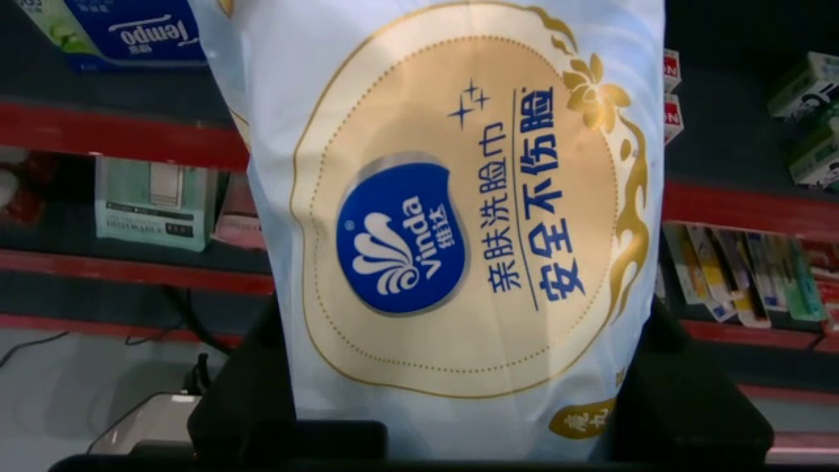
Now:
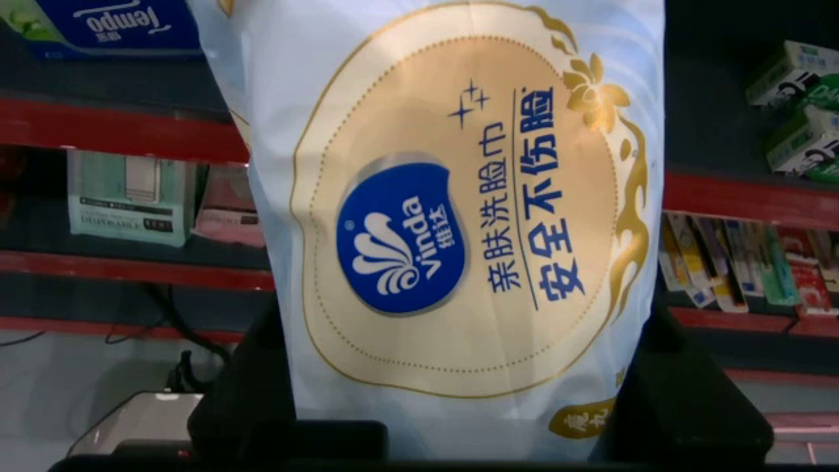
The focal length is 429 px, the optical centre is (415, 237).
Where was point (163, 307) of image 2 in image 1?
[181, 310]
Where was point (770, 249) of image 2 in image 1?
[793, 263]
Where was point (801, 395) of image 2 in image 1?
[829, 415]
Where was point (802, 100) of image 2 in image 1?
[827, 111]
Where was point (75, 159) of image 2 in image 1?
[102, 165]
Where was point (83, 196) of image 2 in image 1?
[109, 200]
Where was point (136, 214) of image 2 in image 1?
[159, 219]
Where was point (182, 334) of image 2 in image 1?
[199, 337]
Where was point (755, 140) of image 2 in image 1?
[777, 152]
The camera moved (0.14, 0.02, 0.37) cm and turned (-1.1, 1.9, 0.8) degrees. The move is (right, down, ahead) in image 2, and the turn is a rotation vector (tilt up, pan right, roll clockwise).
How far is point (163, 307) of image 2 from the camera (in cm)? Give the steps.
In image 1: (181, 310)
Lens distortion: small
With the camera's turn undone = (181, 310) rotated by (1.1, -1.9, -0.8) degrees = (164, 306)
Disparity in x = 164 − 163 = 1 px, too small to triangulate
Depth ≈ 102.8 cm
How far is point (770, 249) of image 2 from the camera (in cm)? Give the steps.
In image 1: (793, 263)
Lens distortion: small
With the camera's turn undone = (793, 263) rotated by (1.1, -1.9, -0.8) degrees = (768, 249)
Disparity in x = 768 − 770 = -2 px, too small to triangulate
Depth ≈ 83.3 cm
